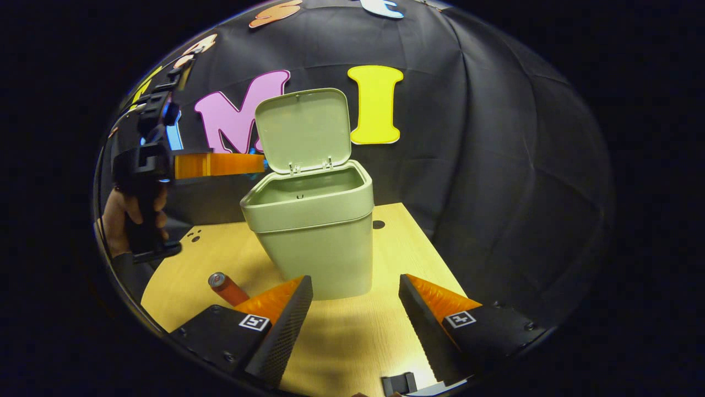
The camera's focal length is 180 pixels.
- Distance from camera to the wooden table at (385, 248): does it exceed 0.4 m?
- Yes.
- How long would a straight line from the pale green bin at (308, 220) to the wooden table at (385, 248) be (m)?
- 0.332 m.
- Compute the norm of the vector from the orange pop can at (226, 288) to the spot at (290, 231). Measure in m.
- 0.238 m.
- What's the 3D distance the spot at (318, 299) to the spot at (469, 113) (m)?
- 0.781 m.
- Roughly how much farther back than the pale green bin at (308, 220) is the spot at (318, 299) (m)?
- 0.110 m.
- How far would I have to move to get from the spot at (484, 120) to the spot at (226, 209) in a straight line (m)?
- 1.075 m.
